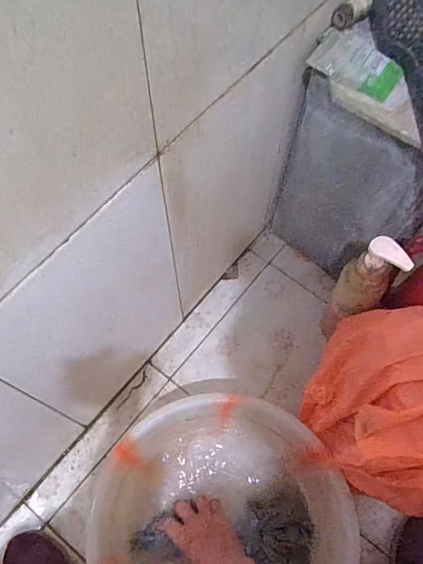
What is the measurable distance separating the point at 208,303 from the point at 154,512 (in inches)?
14.12

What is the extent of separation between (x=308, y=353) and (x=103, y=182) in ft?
1.585

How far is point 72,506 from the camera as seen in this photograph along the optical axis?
607 millimetres

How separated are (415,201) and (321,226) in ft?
0.613

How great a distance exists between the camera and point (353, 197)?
63.3 centimetres

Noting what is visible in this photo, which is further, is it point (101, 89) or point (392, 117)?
point (392, 117)

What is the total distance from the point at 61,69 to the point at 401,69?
0.414 m

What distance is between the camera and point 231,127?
51.3 cm

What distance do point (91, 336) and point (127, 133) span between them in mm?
250

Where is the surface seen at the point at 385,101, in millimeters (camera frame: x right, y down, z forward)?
(195, -199, 507)

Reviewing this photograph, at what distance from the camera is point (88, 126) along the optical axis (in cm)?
31.8

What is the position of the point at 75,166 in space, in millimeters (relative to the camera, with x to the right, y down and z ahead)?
(-102, -85, 329)

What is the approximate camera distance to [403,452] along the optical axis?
415mm

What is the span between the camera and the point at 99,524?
515 mm

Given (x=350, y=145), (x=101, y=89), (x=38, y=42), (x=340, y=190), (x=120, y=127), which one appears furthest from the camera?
(x=340, y=190)

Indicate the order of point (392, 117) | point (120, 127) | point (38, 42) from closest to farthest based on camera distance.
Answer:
1. point (38, 42)
2. point (120, 127)
3. point (392, 117)

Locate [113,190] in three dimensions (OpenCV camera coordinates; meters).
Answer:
(-0.087, -0.079, 0.385)

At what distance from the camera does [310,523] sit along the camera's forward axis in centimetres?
57.5

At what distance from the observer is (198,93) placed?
0.414 meters

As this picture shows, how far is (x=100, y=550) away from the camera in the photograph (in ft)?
1.653

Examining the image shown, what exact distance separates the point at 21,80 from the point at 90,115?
0.204ft

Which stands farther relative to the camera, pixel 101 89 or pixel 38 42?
pixel 101 89

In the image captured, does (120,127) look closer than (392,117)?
Yes
